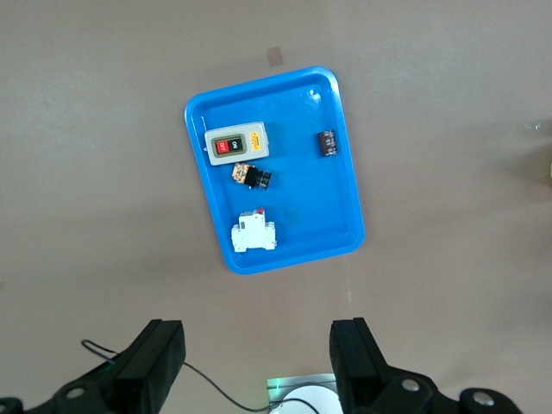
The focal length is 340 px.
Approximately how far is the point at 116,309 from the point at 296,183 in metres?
0.445

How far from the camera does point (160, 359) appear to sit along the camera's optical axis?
15.3 cm

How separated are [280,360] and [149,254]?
13.88 inches

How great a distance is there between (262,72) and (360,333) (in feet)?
1.667

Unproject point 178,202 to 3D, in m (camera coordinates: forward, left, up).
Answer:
(0.626, 0.187, 0.016)

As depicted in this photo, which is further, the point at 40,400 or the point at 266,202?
the point at 40,400

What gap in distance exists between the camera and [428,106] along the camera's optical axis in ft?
1.933

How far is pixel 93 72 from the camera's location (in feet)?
1.872

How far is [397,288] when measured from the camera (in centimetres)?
67.3

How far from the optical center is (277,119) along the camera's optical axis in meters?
0.591

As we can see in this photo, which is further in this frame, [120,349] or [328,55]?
[120,349]

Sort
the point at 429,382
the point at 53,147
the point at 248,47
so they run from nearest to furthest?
the point at 429,382, the point at 248,47, the point at 53,147

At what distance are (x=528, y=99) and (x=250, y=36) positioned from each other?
50.0 centimetres

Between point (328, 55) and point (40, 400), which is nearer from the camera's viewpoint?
point (328, 55)

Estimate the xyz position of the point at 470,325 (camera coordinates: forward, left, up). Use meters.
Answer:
(0.695, -0.402, -0.241)

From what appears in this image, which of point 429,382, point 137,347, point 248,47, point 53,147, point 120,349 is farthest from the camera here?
point 120,349

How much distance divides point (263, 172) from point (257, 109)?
0.363ft

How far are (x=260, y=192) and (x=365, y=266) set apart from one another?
255 millimetres

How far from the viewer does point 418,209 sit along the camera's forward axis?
0.634 m

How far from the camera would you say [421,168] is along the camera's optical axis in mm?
615

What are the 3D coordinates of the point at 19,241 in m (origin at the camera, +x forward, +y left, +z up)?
(0.641, 0.502, -0.059)

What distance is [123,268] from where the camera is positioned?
0.657 metres

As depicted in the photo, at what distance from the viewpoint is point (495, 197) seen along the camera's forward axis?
0.630 metres
